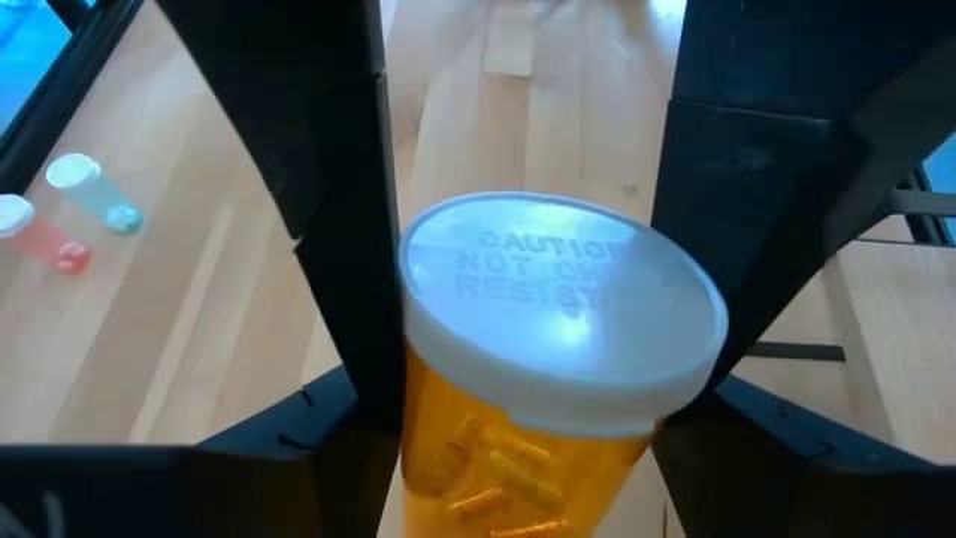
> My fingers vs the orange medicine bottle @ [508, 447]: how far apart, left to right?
0.6 cm to the left
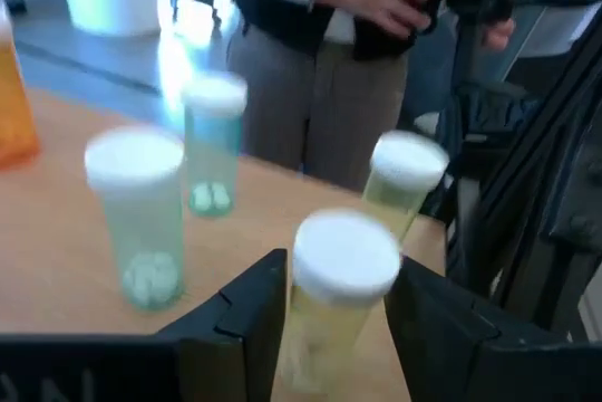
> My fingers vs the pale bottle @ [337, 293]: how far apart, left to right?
0.3 cm to the left
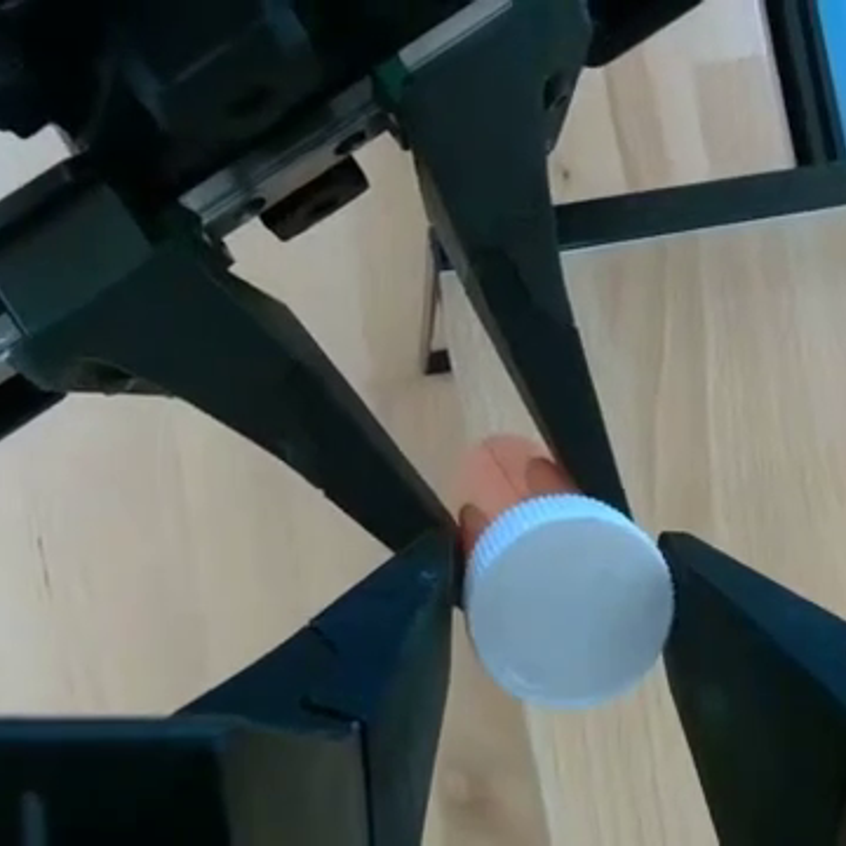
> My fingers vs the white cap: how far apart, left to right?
0.1 cm to the right
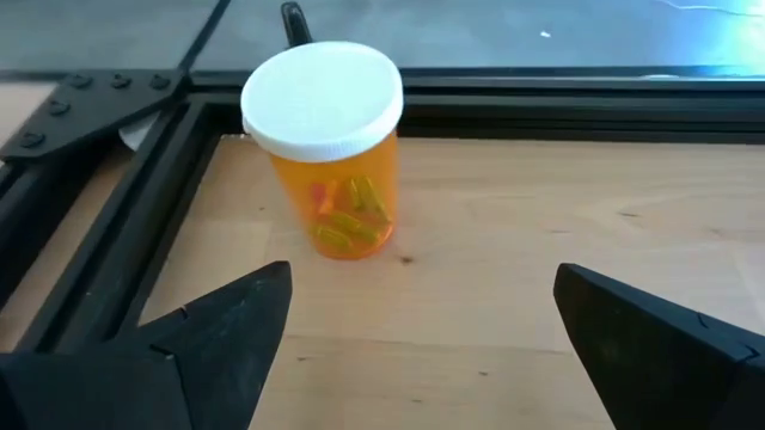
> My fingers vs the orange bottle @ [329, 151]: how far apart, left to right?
2.4 cm to the left
